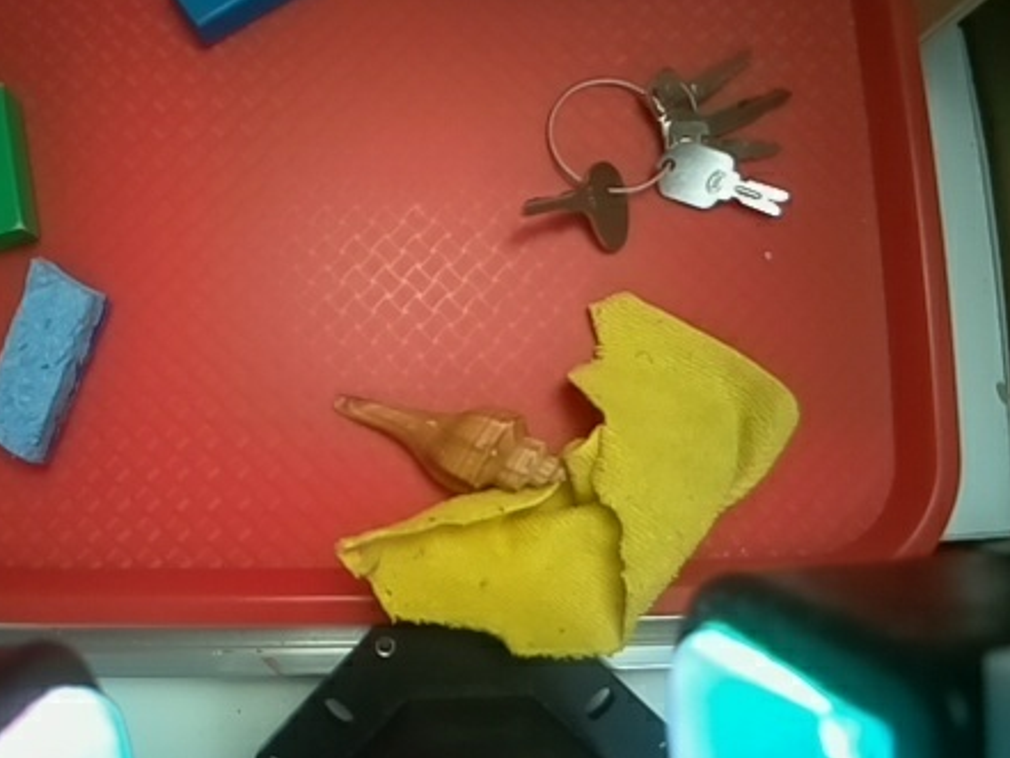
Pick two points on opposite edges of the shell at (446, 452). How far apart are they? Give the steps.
True span ≈ 2.8 cm
Edges: (443, 485), (451, 412)
Apparent span = √((451 − 443)² + (485 − 412)²) = 73 px
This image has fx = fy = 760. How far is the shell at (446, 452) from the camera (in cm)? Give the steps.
Distance = focal length × true span ÷ apparent span = 760 × 2.8 ÷ 73 = 29.2 cm
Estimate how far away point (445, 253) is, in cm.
29.3
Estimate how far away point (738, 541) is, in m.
0.289
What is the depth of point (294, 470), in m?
0.286
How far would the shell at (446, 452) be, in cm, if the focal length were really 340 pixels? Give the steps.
Distance = focal length × true span ÷ apparent span = 340 × 2.8 ÷ 73 = 13.0 cm
